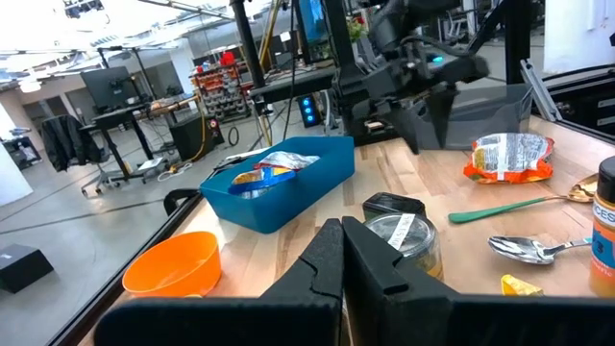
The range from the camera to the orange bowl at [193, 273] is 35.8cm.
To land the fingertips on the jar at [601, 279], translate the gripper 21.8cm right, 10.3cm down and 10.4cm forward.
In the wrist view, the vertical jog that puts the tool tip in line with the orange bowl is 17.2cm down.
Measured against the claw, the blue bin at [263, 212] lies left.
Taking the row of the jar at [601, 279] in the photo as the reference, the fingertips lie above it.
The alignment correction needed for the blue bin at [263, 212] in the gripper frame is 8.1cm left and 15.5cm down.
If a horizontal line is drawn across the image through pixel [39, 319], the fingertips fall above it.
